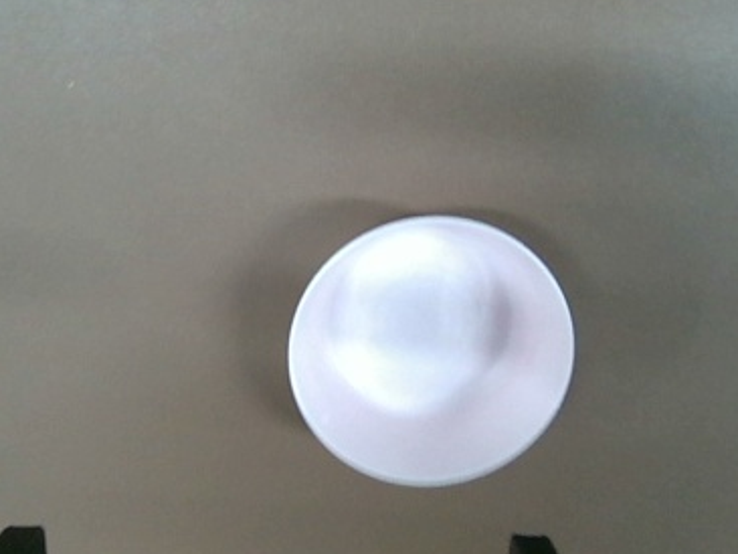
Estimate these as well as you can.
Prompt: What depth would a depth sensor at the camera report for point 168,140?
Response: 335mm

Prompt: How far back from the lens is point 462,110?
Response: 340mm

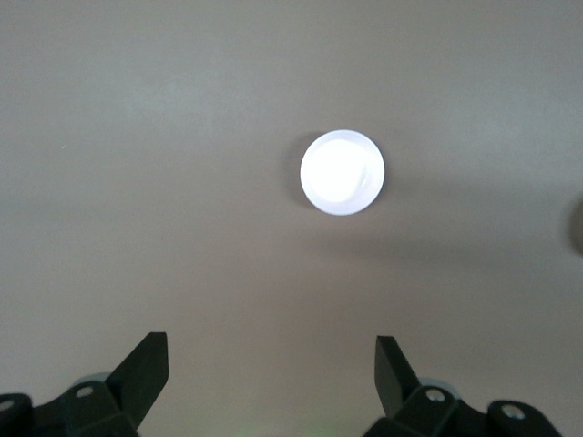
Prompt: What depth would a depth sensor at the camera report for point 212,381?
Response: 626mm

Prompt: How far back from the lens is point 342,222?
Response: 558mm

